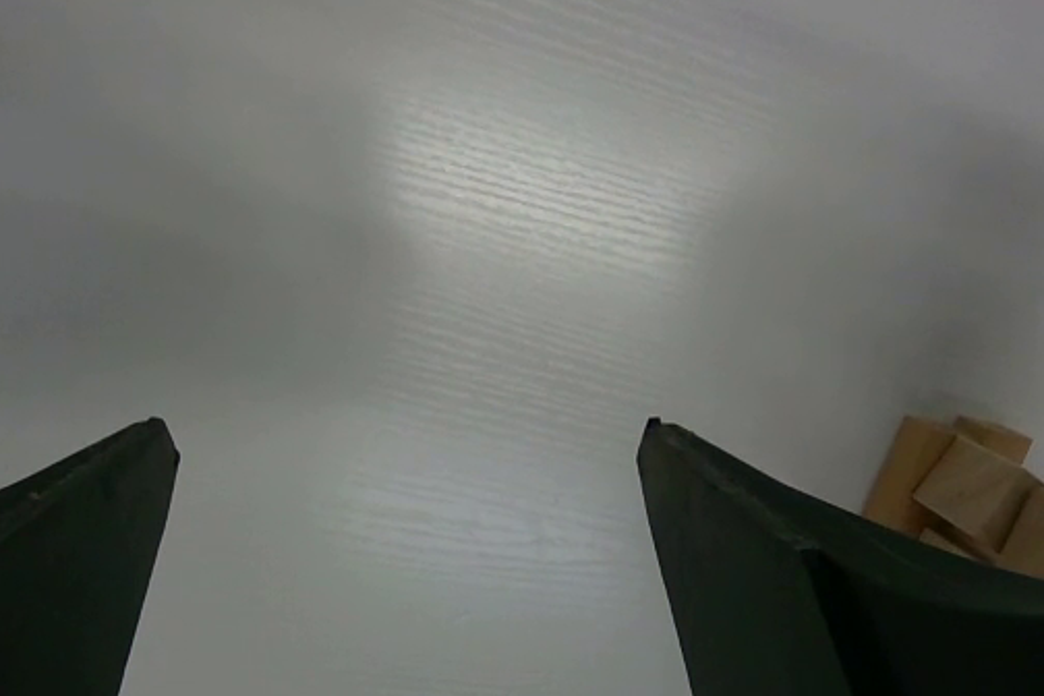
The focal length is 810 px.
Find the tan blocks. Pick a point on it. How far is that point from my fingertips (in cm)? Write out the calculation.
Where the fingertips would meet: pixel (401, 439), depth ≈ 14.9 cm
Tan blocks: pixel (980, 494), depth ≈ 29.2 cm
Ahead = object depth - fingertip depth = 29.2 - 14.9 = 14.3 cm
Right of the fingertips ≈ 20.4 cm
Down from the fingertips ≈ 3.8 cm
Straight-line distance = √(ahead² + right² + down²) = √(14.3² + 20.4² + 3.8²) = 25.2 cm
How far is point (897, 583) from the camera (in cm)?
7.1
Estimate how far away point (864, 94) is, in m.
0.276
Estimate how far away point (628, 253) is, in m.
0.276
